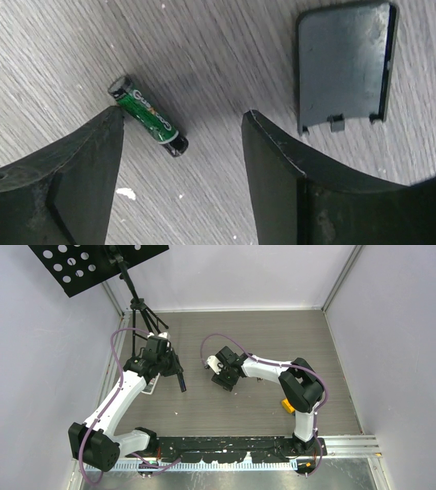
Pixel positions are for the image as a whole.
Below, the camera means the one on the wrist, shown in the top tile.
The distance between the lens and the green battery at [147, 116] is 14.6 cm.
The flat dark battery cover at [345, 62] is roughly 3.9 cm across.
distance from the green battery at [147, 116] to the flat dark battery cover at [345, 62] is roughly 8.6 cm
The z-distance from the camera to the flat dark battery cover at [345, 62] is 14.3 cm.
